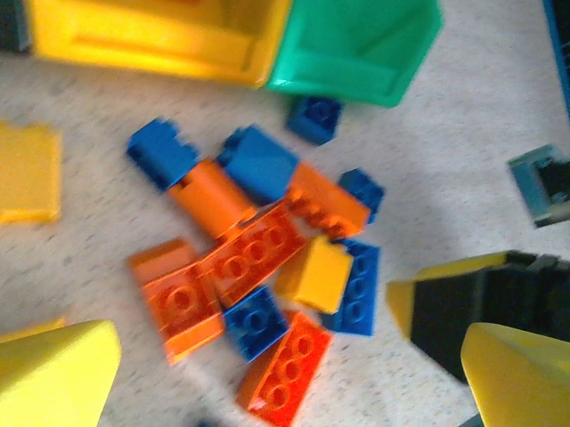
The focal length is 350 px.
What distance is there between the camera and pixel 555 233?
0.442 metres

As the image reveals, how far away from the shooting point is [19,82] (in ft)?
0.587

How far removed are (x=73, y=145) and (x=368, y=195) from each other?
19.3cm

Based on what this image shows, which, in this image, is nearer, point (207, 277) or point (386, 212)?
point (207, 277)

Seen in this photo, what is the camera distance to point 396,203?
0.999ft

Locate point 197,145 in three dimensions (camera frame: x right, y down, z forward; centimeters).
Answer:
(-5.6, -4.3, 22.2)

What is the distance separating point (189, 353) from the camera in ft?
0.657

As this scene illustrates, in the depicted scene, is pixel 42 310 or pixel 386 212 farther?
pixel 386 212

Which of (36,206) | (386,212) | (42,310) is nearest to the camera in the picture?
(36,206)

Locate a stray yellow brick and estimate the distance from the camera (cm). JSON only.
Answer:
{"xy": [27, 173], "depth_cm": 14.8}

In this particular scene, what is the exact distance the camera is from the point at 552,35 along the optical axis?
21.74 inches

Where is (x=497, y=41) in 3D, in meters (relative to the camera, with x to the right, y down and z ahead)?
(0.275, -0.223, 0.444)

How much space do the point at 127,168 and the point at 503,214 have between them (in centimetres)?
38.8

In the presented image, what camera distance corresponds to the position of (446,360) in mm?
181

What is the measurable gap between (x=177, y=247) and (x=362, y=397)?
0.178 m

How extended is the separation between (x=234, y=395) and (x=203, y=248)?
9.1 cm

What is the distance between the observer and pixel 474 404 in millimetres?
315

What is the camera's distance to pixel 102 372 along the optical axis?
87 mm
